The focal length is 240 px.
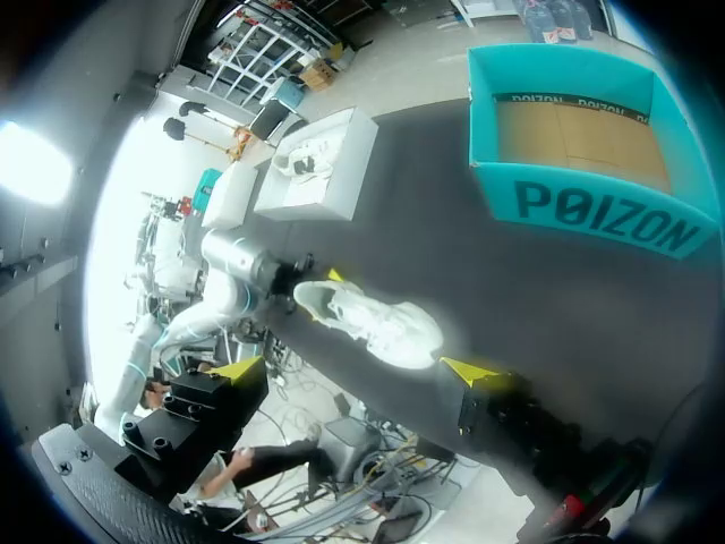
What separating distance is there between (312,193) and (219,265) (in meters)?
0.35

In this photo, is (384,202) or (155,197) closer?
(384,202)

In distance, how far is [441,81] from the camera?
4.425 ft

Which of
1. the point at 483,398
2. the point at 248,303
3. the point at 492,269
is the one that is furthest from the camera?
the point at 248,303

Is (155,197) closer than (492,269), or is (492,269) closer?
(492,269)

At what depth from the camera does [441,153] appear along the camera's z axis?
0.43m

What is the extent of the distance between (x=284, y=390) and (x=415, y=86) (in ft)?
9.20

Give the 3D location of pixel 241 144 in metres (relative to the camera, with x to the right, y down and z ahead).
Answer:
(-2.200, -2.506, 3.792)

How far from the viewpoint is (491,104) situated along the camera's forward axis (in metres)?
0.31

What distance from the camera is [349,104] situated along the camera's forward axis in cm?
202.8

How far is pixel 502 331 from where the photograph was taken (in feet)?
1.00

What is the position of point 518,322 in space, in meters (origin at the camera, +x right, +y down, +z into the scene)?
(0.244, 0.073, 0.292)

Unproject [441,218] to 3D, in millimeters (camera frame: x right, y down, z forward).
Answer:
(158, -101, 410)

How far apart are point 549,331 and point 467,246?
19.7 cm

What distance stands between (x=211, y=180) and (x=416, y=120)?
1.57 m

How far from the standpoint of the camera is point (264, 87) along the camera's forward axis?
3096mm

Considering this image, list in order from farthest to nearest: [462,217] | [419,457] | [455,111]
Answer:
[419,457], [455,111], [462,217]

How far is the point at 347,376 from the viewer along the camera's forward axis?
482 millimetres

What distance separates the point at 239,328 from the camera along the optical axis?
220.2 cm

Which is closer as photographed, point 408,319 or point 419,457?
point 408,319

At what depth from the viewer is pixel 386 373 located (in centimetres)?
42.2

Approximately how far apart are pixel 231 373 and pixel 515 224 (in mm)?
406

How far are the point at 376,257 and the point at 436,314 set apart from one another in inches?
6.85
